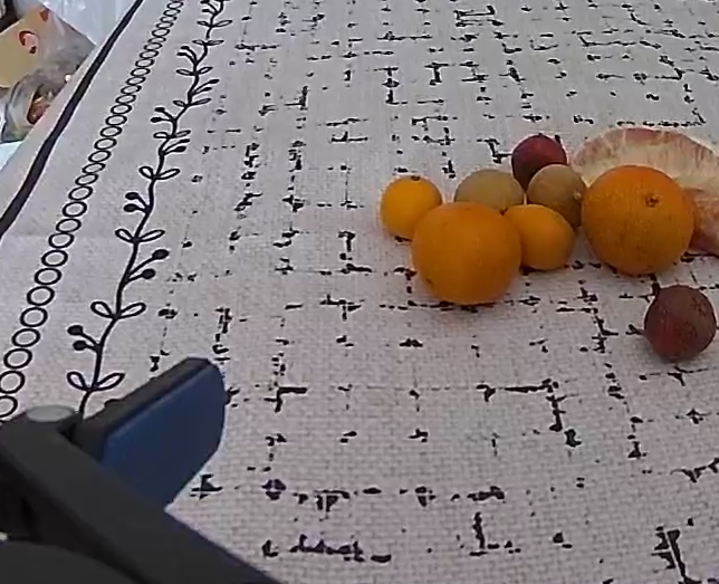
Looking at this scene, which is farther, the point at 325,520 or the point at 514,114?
the point at 514,114

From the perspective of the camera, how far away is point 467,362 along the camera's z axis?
0.906 feet

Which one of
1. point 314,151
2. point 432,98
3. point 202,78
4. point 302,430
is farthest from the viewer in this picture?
point 202,78

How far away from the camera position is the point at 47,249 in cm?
32.5

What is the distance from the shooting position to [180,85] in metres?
0.43

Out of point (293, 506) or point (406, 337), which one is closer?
point (293, 506)

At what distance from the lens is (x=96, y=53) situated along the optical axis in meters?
0.47

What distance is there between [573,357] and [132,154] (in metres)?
0.22

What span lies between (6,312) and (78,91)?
181 mm

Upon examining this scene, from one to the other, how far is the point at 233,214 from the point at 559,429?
0.529 ft

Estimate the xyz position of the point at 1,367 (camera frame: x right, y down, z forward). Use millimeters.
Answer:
(-128, 30, 278)

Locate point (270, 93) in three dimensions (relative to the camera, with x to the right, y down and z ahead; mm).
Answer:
(-47, -101, 419)

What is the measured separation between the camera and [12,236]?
1.088ft

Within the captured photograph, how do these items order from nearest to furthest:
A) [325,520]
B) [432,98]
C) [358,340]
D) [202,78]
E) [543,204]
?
[325,520] < [358,340] < [543,204] < [432,98] < [202,78]

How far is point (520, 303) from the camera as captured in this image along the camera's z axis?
0.30 m

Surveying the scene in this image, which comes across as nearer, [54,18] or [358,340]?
[358,340]

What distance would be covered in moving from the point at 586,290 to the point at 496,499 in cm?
10.0

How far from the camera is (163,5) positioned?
516 mm

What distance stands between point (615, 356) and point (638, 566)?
0.271ft

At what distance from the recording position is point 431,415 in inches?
10.16

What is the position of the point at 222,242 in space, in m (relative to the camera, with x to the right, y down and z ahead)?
(-0.055, -0.019, 0.328)

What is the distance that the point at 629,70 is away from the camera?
414 millimetres

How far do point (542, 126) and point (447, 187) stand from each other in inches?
2.51
